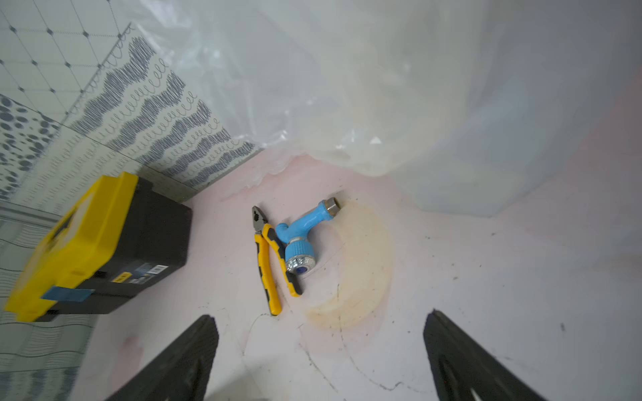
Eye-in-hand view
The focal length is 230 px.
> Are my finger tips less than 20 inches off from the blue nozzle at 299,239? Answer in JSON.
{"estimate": true}
